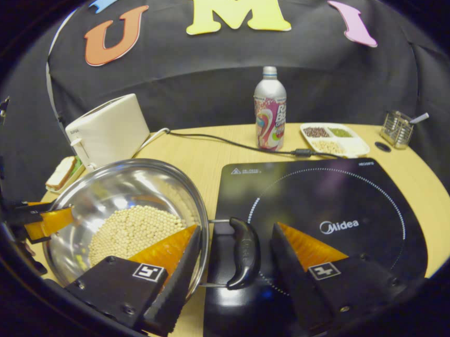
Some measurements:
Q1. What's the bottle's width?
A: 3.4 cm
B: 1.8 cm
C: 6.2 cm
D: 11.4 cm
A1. C

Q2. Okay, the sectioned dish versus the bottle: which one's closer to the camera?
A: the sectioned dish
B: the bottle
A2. B

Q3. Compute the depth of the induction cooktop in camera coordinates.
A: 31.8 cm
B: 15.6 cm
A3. B

